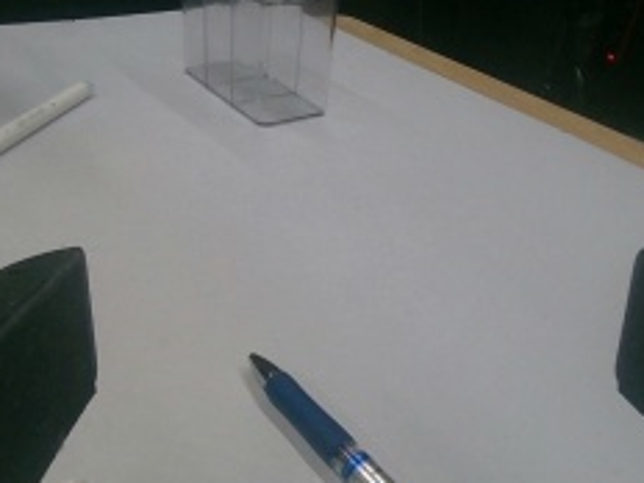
[request] Between the spot at pixel x=423, y=242 and the spot at pixel x=278, y=323, which is at greater depth? Answer in a sentence.
[reply] For the spot at pixel x=423, y=242 versus the spot at pixel x=278, y=323, the deeper object is the spot at pixel x=423, y=242.
[request] Who's closer to the camera, the spot at pixel x=170, y=240 or the spot at pixel x=306, y=56? Answer in a sentence.
[reply] Of the spot at pixel x=306, y=56 and the spot at pixel x=170, y=240, the one nearer the lens is the spot at pixel x=170, y=240.
[request] For the spot at pixel x=4, y=212 and the spot at pixel x=623, y=15, whose distance to the camera is larger? Answer in a sentence.
[reply] Depth comparison of the spot at pixel x=4, y=212 and the spot at pixel x=623, y=15: the farther is the spot at pixel x=623, y=15.
[request] How far is the spot at pixel x=581, y=48 from me, looking through this camera? Answer in a sentence.
[reply] The depth of the spot at pixel x=581, y=48 is 184.9 cm.
